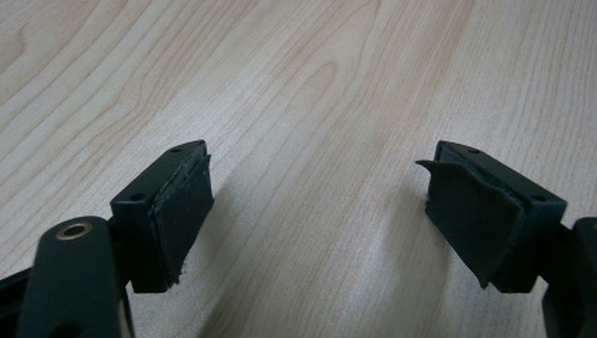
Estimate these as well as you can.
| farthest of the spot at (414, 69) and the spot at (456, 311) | The spot at (414, 69) |
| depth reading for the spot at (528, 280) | 7 centimeters |
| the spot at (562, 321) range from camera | 6 centimeters |
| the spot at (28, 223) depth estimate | 11 centimeters |
